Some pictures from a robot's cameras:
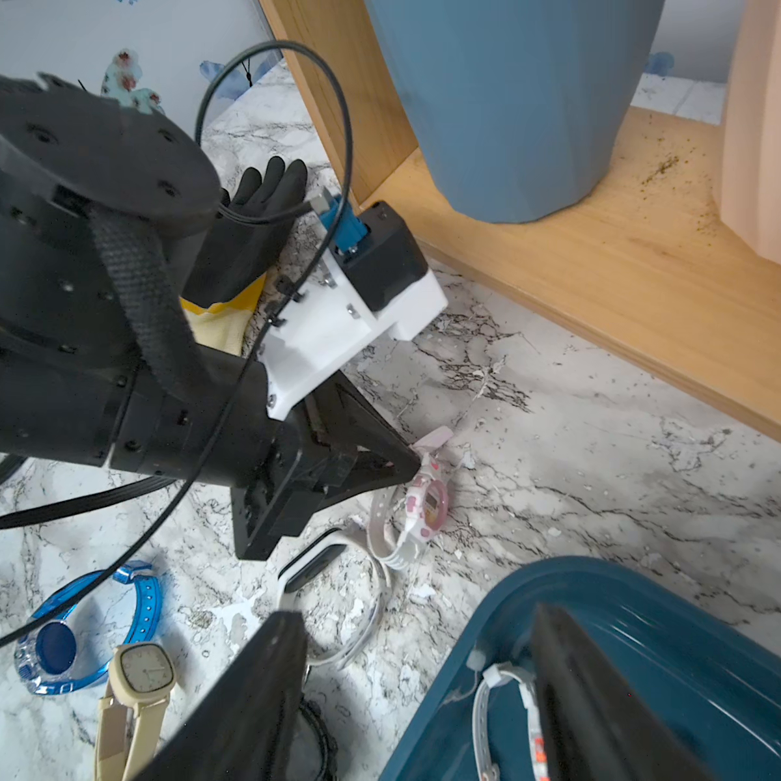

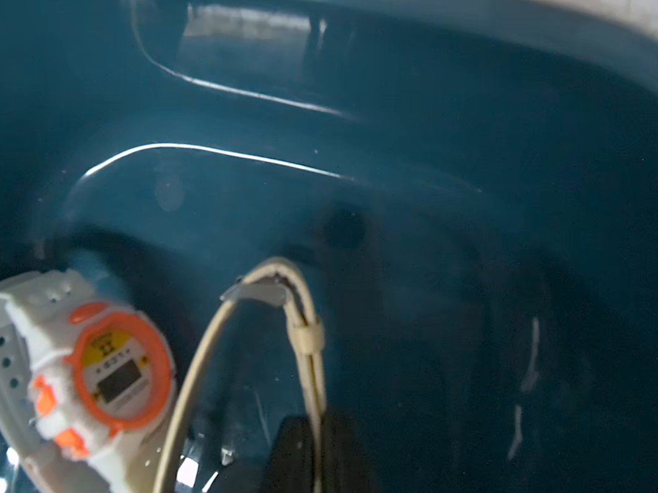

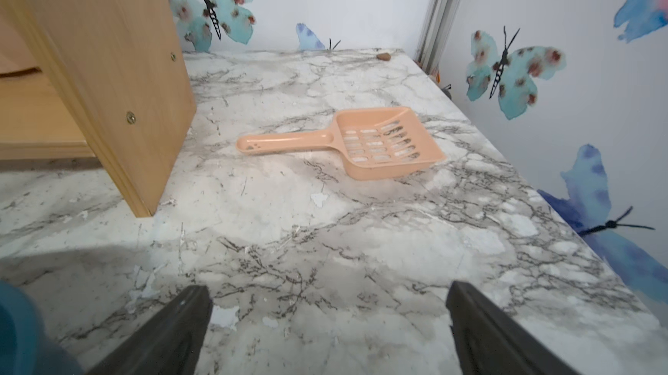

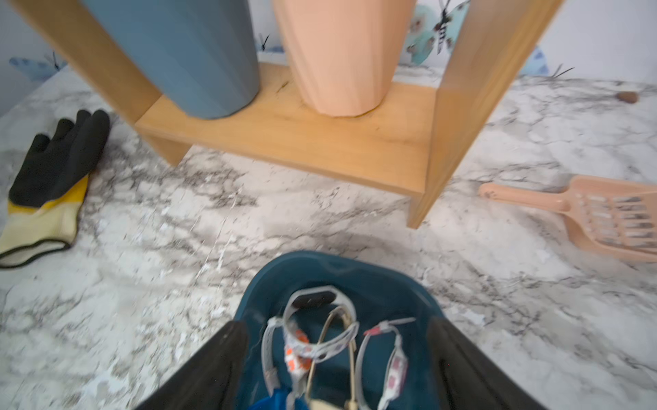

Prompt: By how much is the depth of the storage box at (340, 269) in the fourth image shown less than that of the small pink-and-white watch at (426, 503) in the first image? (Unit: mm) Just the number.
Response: 39

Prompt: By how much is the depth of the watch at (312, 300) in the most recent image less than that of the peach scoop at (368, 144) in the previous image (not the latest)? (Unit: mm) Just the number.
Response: 58

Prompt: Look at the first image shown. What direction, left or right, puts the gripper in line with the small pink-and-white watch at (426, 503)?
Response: right

